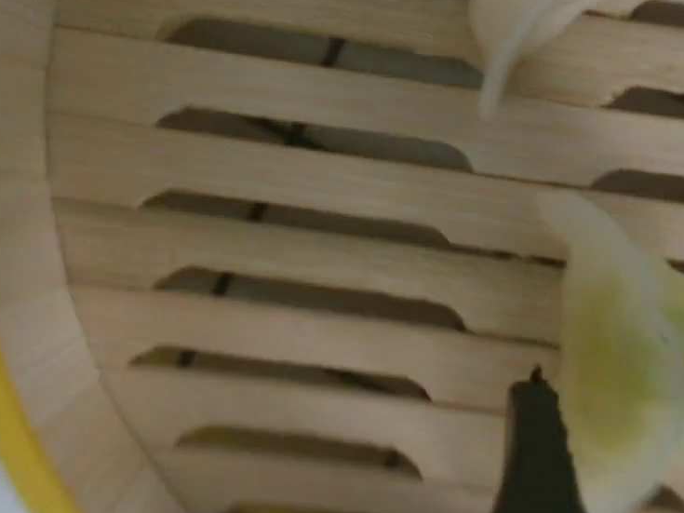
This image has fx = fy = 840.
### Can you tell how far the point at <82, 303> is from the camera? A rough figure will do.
0.15m.

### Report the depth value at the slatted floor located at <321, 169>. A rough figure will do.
0.14m.

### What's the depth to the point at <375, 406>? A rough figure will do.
0.15m.

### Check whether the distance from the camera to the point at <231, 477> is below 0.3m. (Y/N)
Y.

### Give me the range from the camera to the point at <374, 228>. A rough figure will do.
0.15m.

